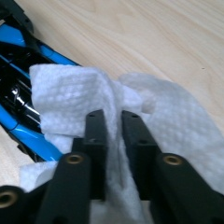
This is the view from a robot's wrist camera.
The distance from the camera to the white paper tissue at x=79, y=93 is 4 inches.
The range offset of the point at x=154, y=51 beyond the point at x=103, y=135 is 4 inches.
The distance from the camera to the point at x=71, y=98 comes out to 4 inches.
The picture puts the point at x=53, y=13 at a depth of 8 inches.
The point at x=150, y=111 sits 5 inches from the camera.
